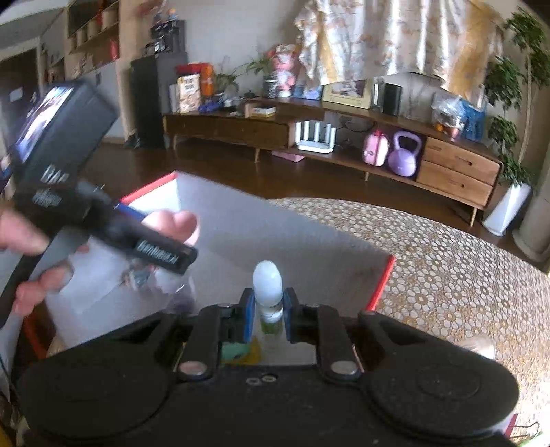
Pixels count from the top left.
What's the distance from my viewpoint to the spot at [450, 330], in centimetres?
approx. 24.3 centimetres

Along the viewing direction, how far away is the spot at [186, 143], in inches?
approx. 86.2 inches

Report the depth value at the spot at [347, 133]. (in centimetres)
approx. 168.1 centimetres

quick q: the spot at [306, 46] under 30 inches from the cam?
no

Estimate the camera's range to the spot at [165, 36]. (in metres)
approx. 1.633 metres

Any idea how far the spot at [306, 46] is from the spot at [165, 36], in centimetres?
approx. 133.3 centimetres

